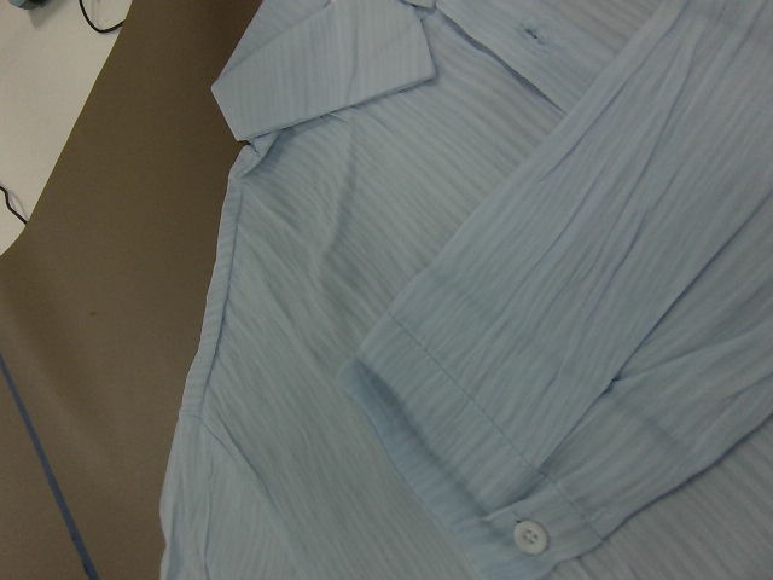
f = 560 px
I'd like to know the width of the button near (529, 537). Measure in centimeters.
1.3 centimeters

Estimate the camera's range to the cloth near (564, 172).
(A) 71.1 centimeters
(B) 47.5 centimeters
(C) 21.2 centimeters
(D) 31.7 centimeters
C

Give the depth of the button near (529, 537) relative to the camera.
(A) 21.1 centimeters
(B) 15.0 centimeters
A

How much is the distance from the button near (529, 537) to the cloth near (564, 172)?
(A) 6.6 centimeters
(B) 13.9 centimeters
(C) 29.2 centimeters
B

